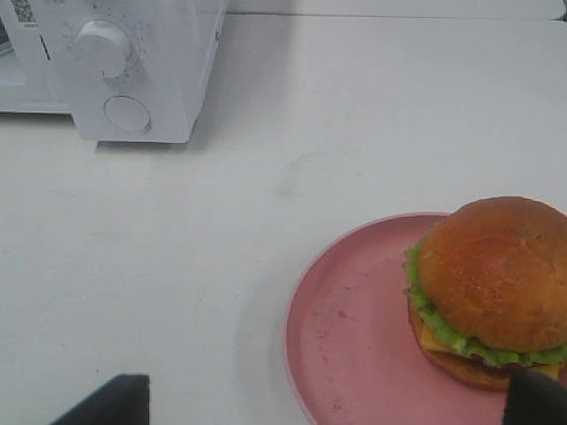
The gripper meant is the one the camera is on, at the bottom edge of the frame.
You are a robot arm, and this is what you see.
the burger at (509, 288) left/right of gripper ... right
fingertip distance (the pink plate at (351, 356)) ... 11 in
